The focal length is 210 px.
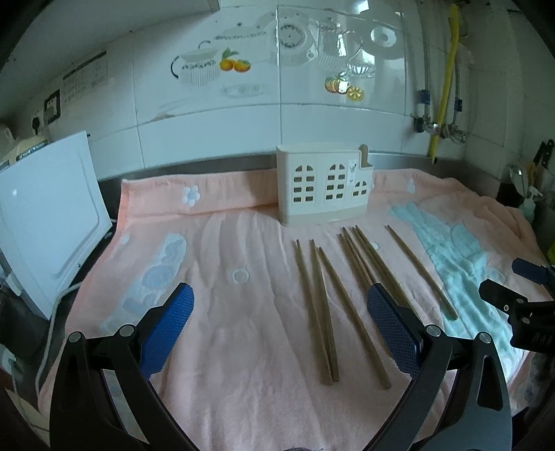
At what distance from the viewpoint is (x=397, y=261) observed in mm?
312

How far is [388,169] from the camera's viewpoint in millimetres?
492

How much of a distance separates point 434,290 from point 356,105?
16.66 inches

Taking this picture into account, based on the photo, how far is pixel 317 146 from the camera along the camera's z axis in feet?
1.37

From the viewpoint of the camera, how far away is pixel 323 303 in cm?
25.4

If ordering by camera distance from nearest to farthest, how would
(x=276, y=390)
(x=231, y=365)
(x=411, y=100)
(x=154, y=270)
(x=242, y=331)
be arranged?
(x=276, y=390), (x=231, y=365), (x=242, y=331), (x=154, y=270), (x=411, y=100)

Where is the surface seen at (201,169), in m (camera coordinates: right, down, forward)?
(-0.168, -0.122, 0.442)

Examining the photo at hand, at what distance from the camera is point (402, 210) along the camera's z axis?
1.510 feet

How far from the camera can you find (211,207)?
0.46 m

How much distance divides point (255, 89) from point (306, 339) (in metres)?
0.46

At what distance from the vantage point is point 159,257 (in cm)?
33.9

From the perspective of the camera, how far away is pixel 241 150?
1.497 ft

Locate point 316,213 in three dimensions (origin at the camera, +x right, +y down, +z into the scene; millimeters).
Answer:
(74, -23, 408)

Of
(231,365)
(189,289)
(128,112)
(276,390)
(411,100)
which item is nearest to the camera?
(189,289)

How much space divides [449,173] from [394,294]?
55.0cm

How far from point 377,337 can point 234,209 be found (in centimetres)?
37.3

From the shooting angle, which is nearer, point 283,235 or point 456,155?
point 283,235

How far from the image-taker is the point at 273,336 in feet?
0.71

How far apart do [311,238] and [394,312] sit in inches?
11.79

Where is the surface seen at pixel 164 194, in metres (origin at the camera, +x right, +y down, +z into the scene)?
(-0.251, -0.068, 0.429)

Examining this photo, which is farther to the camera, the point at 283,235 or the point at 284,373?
the point at 283,235

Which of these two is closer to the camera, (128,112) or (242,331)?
(242,331)

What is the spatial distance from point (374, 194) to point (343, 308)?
1.172 ft
